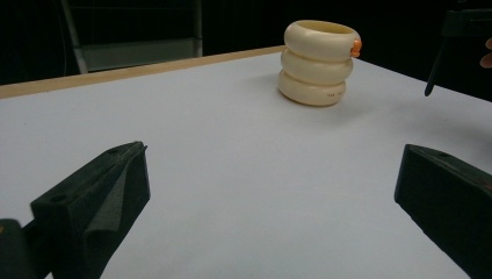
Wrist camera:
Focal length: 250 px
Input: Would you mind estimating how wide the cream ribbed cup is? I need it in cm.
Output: 9.7
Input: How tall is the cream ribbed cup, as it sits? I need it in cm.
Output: 10.1
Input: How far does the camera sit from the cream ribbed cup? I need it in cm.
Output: 32.6
